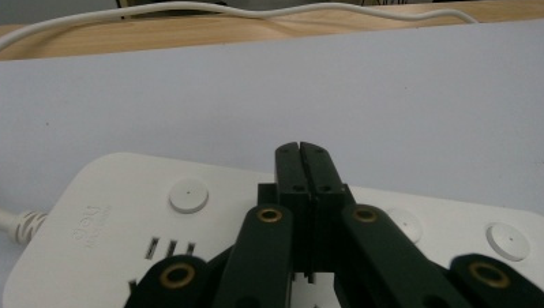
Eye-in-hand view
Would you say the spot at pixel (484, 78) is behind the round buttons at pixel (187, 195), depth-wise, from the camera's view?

Yes

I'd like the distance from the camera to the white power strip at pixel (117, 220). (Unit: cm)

The white power strip at pixel (117, 220) sits about 10.5 cm away.

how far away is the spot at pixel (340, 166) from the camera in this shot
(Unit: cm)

Estimated at 17.3 cm.

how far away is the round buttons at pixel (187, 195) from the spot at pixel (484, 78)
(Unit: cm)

Roughly 27.2 cm in a straight line.

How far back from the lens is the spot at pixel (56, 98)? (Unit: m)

The depth is 0.183 m.

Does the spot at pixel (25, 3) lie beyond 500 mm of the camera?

Yes

